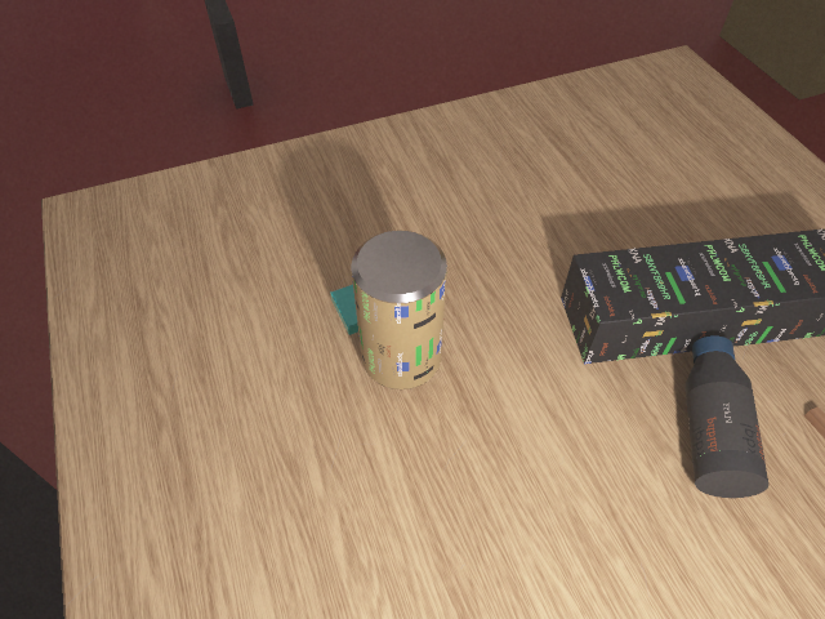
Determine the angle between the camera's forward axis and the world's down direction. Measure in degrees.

Approximately 37 degrees

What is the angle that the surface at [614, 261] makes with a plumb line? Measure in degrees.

Approximately 90 degrees

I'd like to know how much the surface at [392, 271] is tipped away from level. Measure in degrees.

Approximately 0 degrees

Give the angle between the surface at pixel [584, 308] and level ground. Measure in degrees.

Approximately 90 degrees

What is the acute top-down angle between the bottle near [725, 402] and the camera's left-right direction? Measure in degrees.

Approximately 81 degrees

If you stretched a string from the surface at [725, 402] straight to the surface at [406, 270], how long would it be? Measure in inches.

Approximately 9.7 inches

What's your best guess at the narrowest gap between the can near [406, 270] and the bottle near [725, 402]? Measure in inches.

Approximately 7.5 inches

